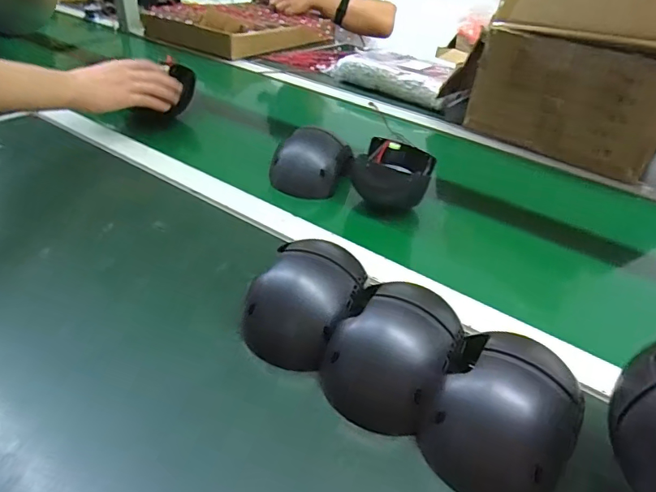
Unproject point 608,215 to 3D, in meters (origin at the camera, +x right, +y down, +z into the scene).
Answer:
(0.467, -0.051, 0.772)

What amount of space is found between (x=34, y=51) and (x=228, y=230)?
3.412ft

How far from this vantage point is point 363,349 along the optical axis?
1.132 feet

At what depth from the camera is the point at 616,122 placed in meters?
0.676

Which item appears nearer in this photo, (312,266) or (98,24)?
(312,266)

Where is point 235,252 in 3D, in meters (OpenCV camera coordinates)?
(-0.098, 0.007, 0.490)

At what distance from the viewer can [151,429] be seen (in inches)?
13.49

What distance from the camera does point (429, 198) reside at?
0.935m

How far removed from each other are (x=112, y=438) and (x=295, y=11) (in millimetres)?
1230

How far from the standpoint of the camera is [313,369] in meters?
0.372

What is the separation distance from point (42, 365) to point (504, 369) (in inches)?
13.57

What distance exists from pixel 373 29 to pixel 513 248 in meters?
0.753

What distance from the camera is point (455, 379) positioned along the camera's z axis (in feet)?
1.046

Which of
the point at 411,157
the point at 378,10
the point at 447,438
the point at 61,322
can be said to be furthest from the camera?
the point at 378,10

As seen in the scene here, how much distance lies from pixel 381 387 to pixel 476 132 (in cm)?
62.8

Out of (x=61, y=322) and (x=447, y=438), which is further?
(x=61, y=322)

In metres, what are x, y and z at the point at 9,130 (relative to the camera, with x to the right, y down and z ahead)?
(-0.435, -0.158, 0.632)

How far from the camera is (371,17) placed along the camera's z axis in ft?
4.182

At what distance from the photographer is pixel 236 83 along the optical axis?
111.9cm

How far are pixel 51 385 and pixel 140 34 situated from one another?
3.593 feet

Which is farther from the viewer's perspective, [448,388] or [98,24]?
[98,24]

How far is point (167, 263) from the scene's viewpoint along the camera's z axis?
1.537 feet

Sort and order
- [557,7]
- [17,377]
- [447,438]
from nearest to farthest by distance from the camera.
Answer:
[447,438]
[17,377]
[557,7]
